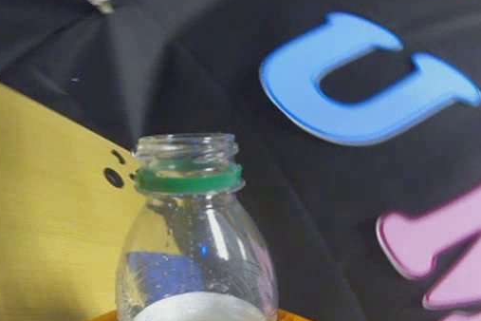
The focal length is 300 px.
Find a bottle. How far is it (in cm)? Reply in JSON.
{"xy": [195, 292], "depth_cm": 9.2}
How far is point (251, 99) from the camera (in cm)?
46.6
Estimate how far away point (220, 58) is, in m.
0.447
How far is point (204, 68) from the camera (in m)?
0.463
